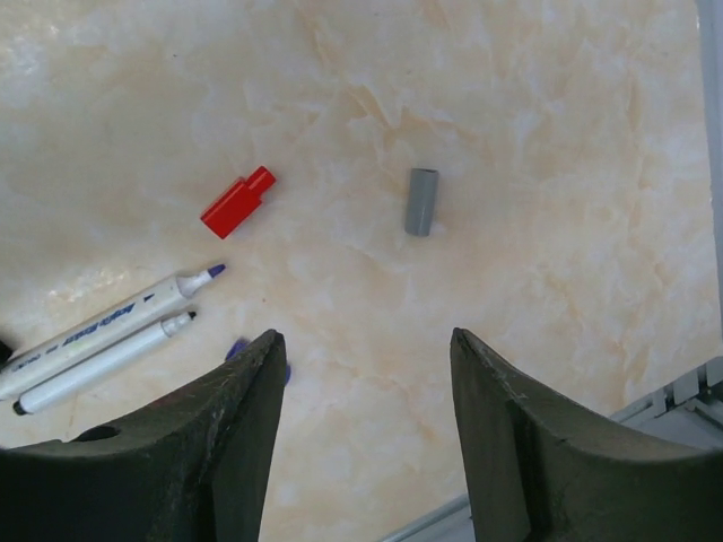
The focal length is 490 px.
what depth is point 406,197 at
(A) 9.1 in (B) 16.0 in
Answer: A
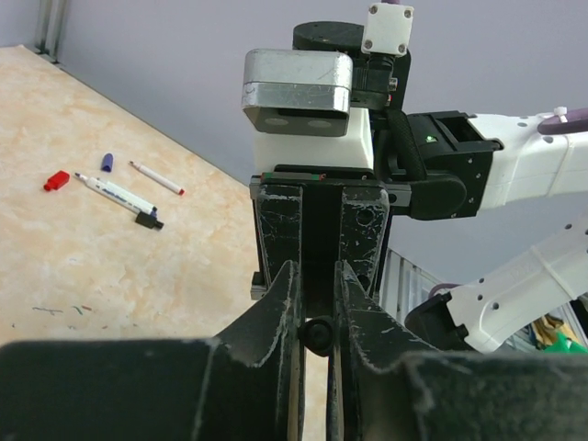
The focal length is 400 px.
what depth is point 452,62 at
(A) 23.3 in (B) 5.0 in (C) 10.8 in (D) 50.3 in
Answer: A
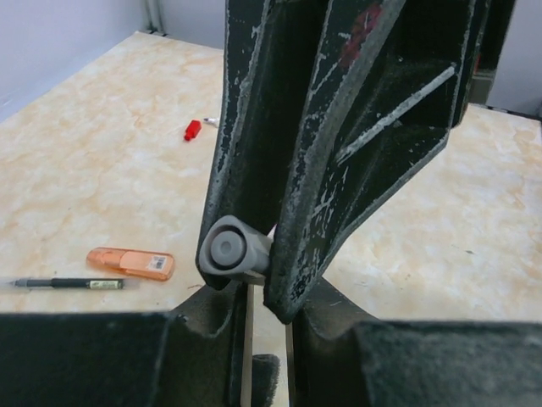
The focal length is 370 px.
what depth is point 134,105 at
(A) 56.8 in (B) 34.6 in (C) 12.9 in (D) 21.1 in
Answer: D
